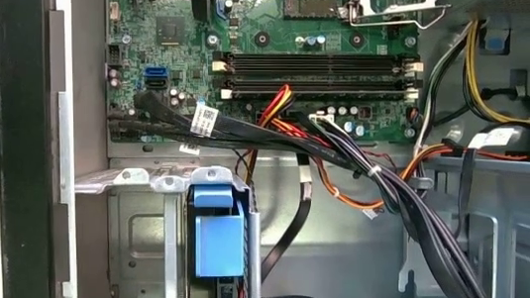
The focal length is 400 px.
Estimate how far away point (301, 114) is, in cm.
27.8
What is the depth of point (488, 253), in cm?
28.2
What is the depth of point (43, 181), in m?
0.150
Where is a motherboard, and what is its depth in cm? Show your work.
Position in the image: (228, 4)
Edge pixels: (108, 28), (417, 28)
Size in pixels = 417 - 108 = 309 px
Actual size ~ 24.1 cm
Distance from the camera = focal length * actual size / size in pixels = 400 * 24.1 / 309 = 31.2 cm
